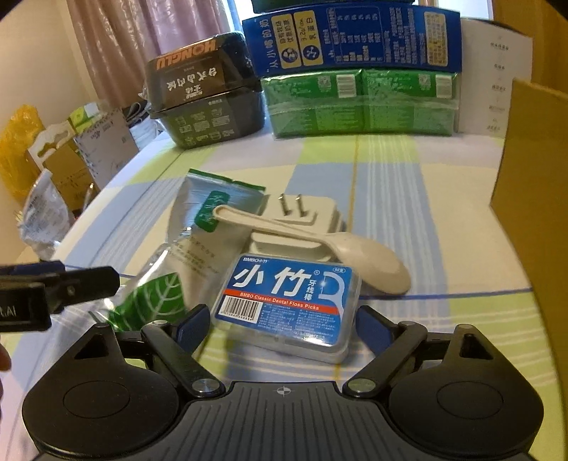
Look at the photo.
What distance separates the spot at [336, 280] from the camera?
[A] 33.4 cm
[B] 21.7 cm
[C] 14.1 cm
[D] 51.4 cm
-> C
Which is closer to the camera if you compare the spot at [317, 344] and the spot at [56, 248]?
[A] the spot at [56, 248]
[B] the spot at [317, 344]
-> B
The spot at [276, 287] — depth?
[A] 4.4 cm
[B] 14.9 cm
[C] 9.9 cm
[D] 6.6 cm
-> B
